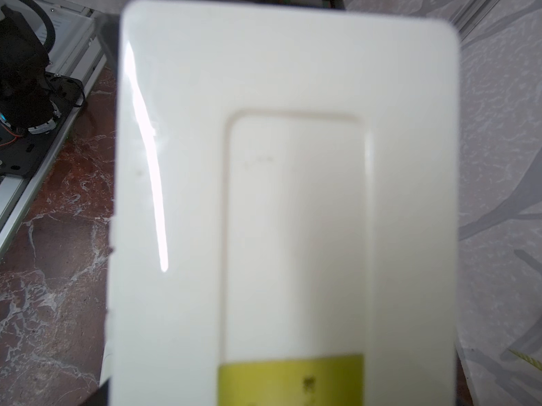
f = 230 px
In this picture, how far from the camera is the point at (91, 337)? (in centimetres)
28.1
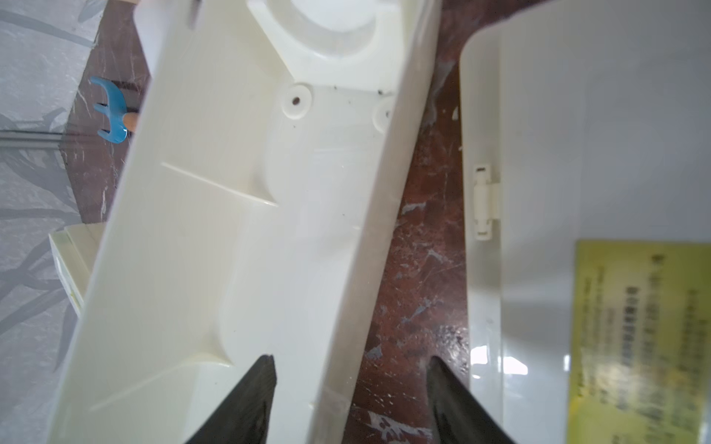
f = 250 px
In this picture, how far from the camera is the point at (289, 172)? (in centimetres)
16.4
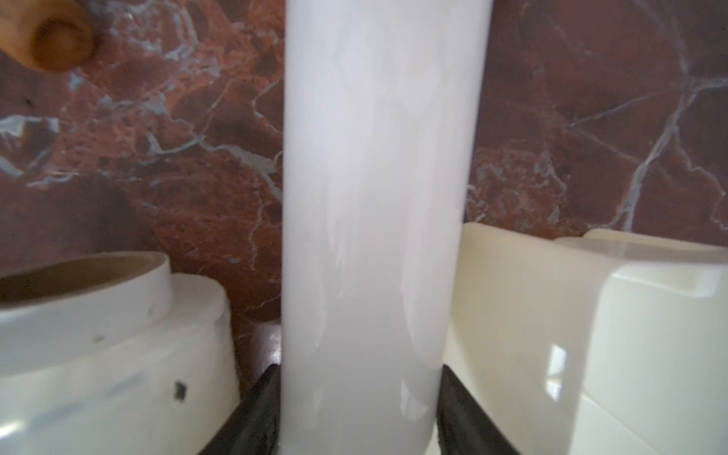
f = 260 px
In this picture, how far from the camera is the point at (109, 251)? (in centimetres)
9.6
